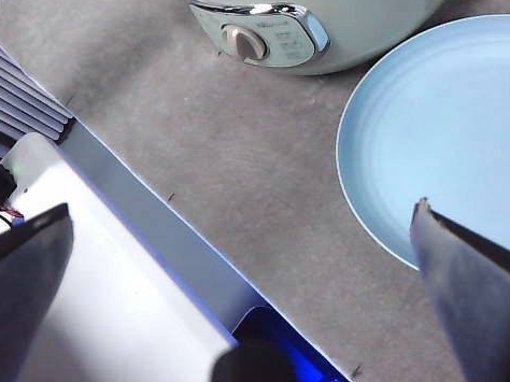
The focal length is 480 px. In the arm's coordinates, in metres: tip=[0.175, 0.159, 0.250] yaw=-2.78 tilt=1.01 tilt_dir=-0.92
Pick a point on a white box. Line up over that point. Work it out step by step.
White box: at (108, 297)
Spot straight below the gripper: (390, 347)
Offset right in the picture ≈ -0.239 m
Offset up in the picture ≈ 0.054 m
Picture right, in the arm's axes = (cos(yaw), sin(yaw)) = (cos(-2.78), sin(-2.78)) = (-0.935, -0.354)
Picture up, in the arm's axes = (-sin(yaw), cos(yaw)) = (0.354, -0.935)
Move = offset right * picture right + offset up * picture up = -0.239 * (-0.935, -0.354) + 0.054 * (0.354, -0.935) = (0.243, 0.034) m
New position = tip + move = (0.175, 0.159) + (0.243, 0.034) = (0.418, 0.193) m
Distance to move = sqrt(0.243^2 + 0.034^2) = 0.245 m
Already lined up (within 0.02 m)? 0.245 >= 0.02, so no
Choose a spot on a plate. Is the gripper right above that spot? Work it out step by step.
Plate: at (472, 136)
Spot straight below the gripper: (390, 347)
Offset right in the picture ≈ 0.082 m
Offset up in the picture ≈ 0.134 m
Picture right, in the arm's axes = (cos(yaw), sin(yaw)) = (cos(-2.78), sin(-2.78)) = (-0.935, -0.354)
Picture up, in the arm's axes = (-sin(yaw), cos(yaw)) = (0.354, -0.935)
Move = offset right * picture right + offset up * picture up = 0.082 * (-0.935, -0.354) + 0.134 * (0.354, -0.935) = (-0.029, -0.154) m
New position = tip + move = (0.175, 0.159) + (-0.029, -0.154) = (0.146, 0.005) m
Distance to move = sqrt((-0.029)^2 + (-0.154)^2) = 0.157 m
Lined up (within 0.02 m)? 0.157 >= 0.02, so no
